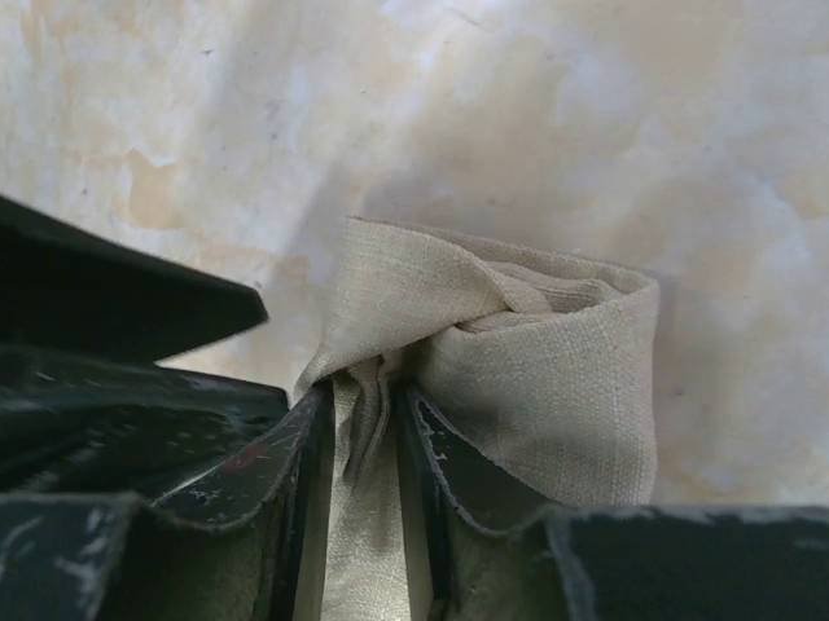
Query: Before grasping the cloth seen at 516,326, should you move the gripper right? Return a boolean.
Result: True
